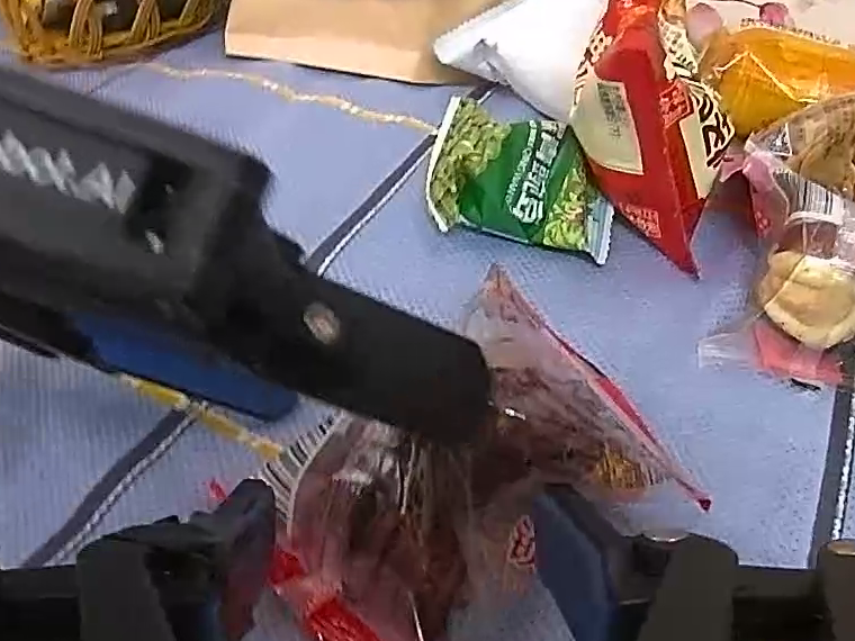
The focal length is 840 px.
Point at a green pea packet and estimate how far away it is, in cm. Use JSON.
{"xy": [503, 178], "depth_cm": 25.7}
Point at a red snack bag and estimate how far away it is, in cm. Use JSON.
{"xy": [653, 132], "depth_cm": 22.2}
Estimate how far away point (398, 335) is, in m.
0.125
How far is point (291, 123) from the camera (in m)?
0.334
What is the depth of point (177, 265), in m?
0.087
